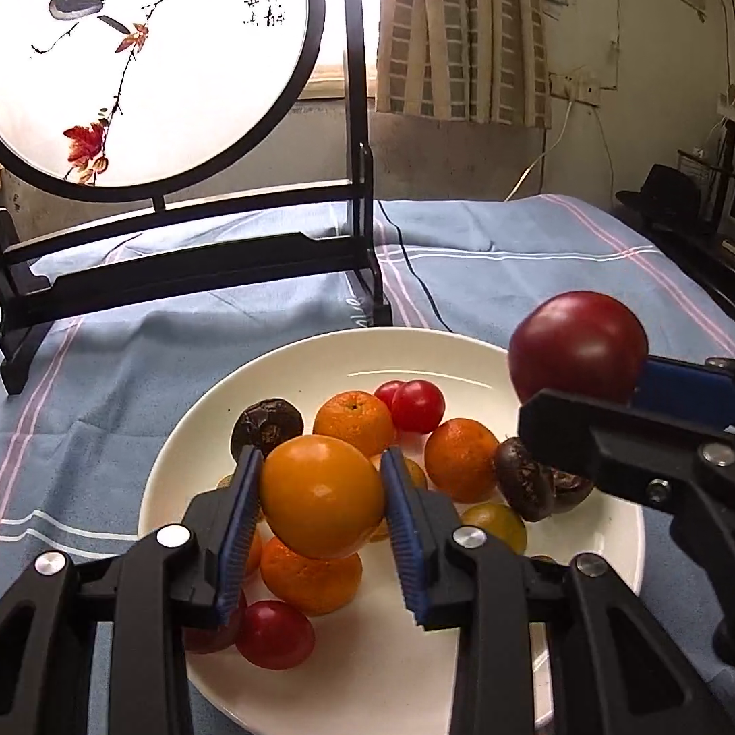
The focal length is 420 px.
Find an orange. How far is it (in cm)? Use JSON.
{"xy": [319, 492], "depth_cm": 9.8}
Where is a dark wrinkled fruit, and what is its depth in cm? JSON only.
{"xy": [263, 425], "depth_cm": 20.1}
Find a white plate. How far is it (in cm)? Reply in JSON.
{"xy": [368, 699], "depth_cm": 12.8}
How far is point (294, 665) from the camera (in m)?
0.14
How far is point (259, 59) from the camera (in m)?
0.26
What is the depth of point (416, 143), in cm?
93.0
